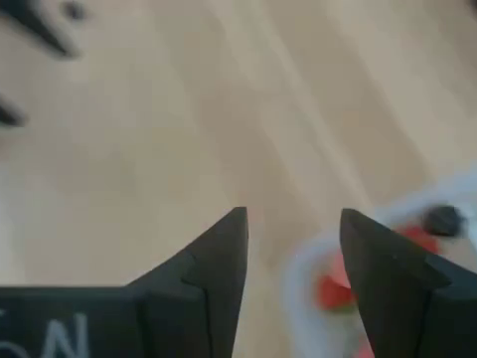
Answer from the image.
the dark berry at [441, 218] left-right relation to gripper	Right
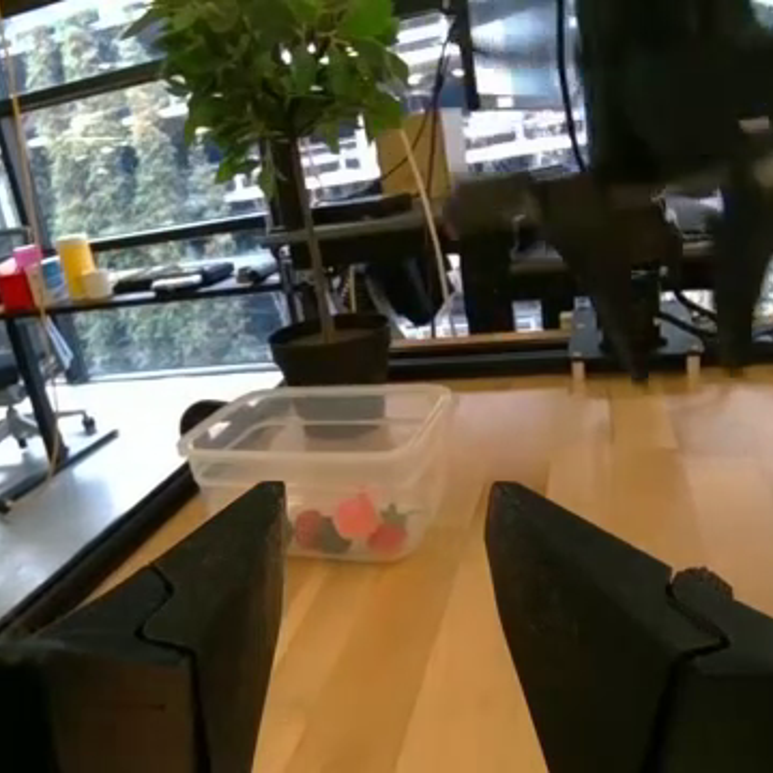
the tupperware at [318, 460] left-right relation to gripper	Left
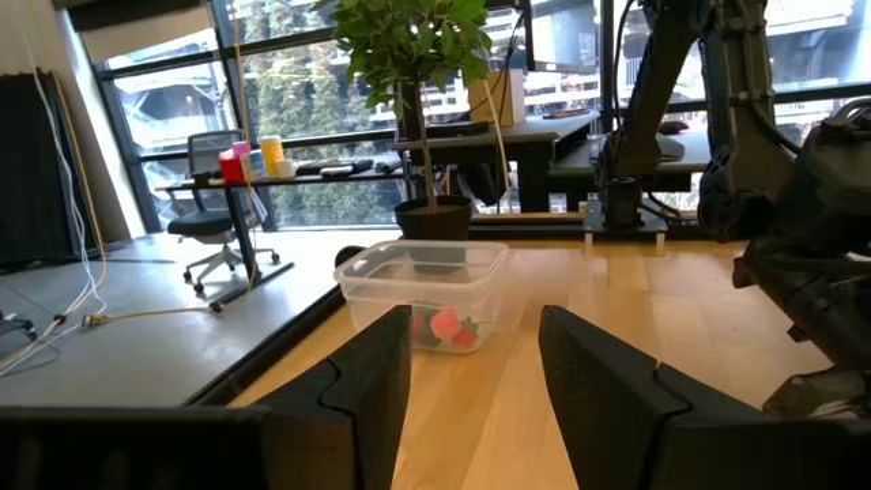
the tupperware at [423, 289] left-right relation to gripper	Left
